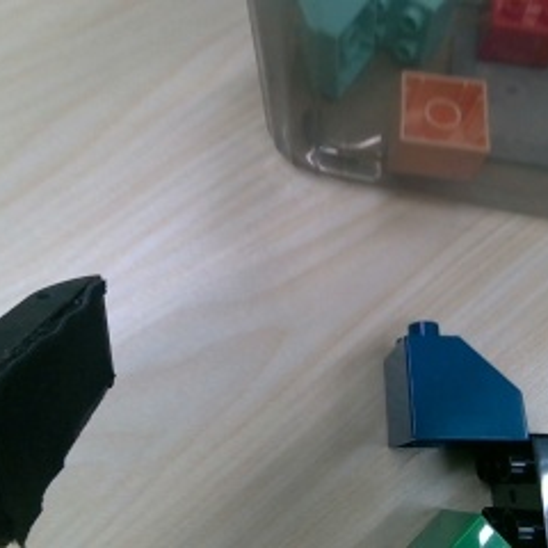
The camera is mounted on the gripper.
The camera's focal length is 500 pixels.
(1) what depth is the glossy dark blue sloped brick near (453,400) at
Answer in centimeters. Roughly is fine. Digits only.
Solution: 14
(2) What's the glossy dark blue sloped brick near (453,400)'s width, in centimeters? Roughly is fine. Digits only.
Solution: 3
